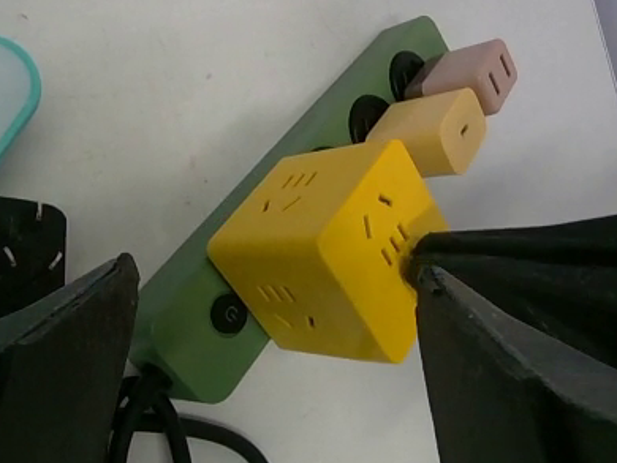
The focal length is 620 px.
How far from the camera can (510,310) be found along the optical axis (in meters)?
0.188

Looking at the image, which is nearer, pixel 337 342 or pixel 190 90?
pixel 337 342

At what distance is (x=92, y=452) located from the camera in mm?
122

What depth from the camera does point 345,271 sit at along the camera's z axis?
0.644ft

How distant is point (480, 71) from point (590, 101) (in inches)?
12.94

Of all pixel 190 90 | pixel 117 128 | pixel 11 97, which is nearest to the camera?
pixel 11 97

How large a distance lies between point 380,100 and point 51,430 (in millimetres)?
244

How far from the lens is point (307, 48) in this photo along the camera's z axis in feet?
1.060

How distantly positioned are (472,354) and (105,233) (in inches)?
6.84

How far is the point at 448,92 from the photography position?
0.289 m

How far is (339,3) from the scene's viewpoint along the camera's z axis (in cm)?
34.3

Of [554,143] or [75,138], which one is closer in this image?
[75,138]

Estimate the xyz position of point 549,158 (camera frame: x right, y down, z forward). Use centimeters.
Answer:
(19.4, -5.9, 49.7)

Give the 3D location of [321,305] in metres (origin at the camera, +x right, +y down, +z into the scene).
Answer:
(0.004, 0.025, 0.209)

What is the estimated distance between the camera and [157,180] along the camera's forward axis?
0.256m

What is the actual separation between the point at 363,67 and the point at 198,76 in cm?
9.6

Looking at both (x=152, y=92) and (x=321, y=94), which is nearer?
(x=152, y=92)

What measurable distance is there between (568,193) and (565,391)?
47.9 cm

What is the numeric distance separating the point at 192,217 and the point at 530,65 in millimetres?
346

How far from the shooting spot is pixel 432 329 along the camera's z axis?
0.131 meters

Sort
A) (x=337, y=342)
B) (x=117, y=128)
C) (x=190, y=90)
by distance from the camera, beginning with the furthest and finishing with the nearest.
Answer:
(x=190, y=90)
(x=117, y=128)
(x=337, y=342)

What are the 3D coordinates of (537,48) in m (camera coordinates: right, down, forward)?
(0.188, -0.151, 0.502)

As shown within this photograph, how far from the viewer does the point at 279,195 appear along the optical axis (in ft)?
0.744
